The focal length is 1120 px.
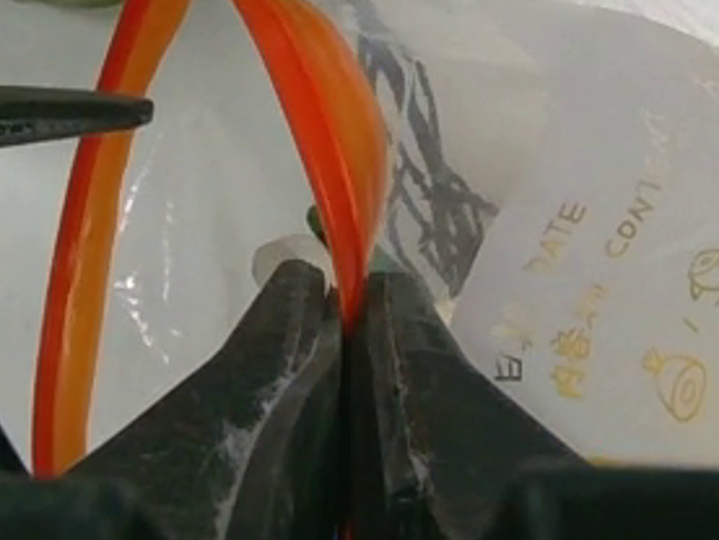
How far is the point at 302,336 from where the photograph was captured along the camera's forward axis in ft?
0.386

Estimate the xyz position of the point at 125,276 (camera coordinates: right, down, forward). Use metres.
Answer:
(-0.087, 0.002, 0.421)

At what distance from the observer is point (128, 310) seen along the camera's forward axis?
41.9cm

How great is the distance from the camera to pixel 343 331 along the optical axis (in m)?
0.125

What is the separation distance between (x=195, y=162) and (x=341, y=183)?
0.292m

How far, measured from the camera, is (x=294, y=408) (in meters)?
0.097

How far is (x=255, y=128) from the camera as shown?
0.412 meters

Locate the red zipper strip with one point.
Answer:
(310, 84)

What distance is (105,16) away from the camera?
1.544 feet

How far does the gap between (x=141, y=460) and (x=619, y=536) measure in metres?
0.054

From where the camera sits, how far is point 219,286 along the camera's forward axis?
0.410 metres

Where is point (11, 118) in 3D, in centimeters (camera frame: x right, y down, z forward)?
(-5.9, -2.6, 19.0)

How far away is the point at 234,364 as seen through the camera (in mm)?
106
